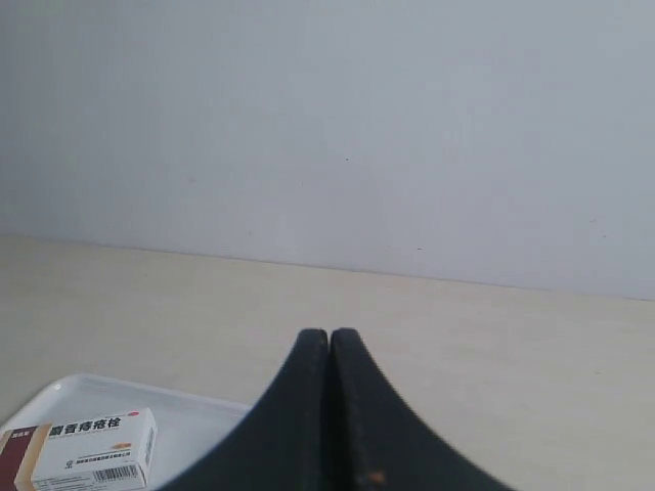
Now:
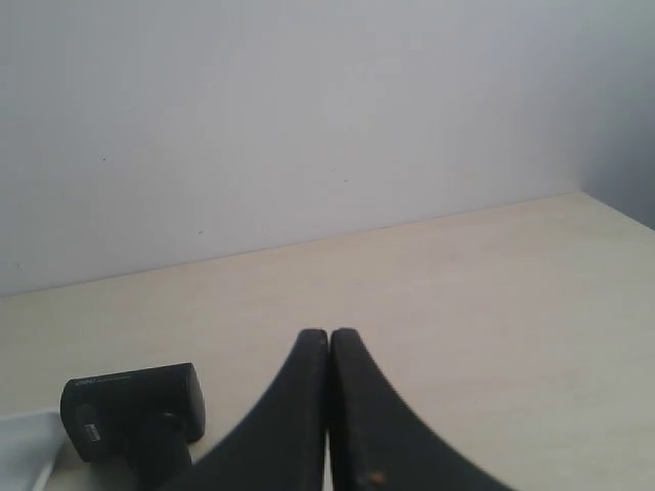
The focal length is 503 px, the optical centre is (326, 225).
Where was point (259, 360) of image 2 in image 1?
[465, 434]
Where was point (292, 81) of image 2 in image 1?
[572, 119]
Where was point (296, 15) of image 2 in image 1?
[603, 47]
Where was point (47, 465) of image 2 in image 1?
hidden
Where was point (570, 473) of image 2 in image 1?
out of view
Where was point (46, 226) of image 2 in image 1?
[279, 209]
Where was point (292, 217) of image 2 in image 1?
[521, 261]
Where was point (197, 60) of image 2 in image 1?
[467, 81]
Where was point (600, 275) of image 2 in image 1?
out of view
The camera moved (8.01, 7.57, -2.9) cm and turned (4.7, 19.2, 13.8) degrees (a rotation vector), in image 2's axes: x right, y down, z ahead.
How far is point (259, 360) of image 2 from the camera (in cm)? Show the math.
Match in image 1: (465, 434)
Lens distortion: small
With the camera's turn undone = (465, 434) rotated by (-4.7, -19.2, -13.8) degrees = (346, 453)
Parallax in y = 453 - 360 = 93 px
Pixels from centre = 453 - 225 = 228 px
Depth = (focal length * move down - pixels from centre * move ahead) / parallax = (503 * 7.57 - 228 * (-2.9)) / 93 = (3807.71 - (-661.2)) / 93 = 4468.91 / 93 = 48.1 cm
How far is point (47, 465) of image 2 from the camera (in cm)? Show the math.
Match in image 1: hidden, so can't triangulate
Estimated depth ~ 39.7 cm
